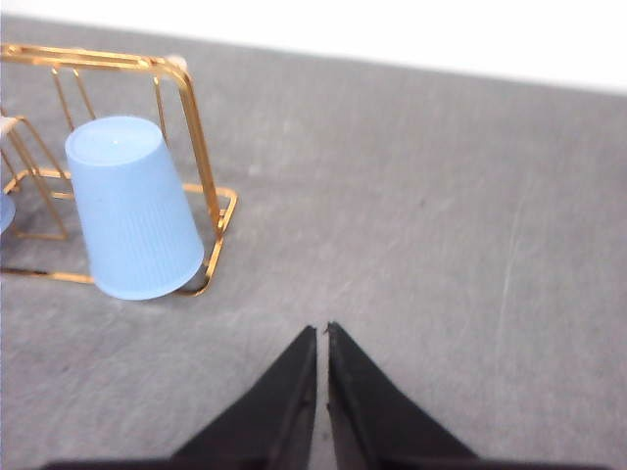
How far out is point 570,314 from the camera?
14.87 inches

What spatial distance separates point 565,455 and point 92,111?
0.588m

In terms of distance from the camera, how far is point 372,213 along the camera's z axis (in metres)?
0.451

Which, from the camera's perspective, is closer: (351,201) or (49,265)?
(49,265)

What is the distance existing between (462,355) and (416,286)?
7.1cm

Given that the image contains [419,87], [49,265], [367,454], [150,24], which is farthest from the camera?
[150,24]

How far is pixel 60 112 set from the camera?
0.546 meters

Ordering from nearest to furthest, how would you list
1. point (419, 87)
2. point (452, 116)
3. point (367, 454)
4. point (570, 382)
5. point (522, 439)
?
1. point (367, 454)
2. point (522, 439)
3. point (570, 382)
4. point (452, 116)
5. point (419, 87)

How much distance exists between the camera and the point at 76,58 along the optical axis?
0.278m

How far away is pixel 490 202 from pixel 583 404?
21.4cm

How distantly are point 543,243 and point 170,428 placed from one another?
364mm

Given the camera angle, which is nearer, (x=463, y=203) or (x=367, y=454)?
(x=367, y=454)

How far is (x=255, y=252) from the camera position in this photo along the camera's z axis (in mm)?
410

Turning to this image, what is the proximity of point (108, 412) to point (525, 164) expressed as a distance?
1.570 ft

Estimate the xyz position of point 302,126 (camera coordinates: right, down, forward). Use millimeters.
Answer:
(-24, -132, 547)

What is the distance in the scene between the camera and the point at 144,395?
12.51 inches

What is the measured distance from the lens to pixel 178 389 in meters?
0.322

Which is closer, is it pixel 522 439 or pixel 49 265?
pixel 522 439

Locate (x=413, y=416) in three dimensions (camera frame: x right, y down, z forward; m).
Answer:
(0.016, 0.032, 0.077)

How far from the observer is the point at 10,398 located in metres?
0.312

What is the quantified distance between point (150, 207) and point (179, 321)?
0.383ft

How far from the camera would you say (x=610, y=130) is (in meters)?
0.564

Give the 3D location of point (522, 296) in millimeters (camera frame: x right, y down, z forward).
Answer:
(175, 55, 389)
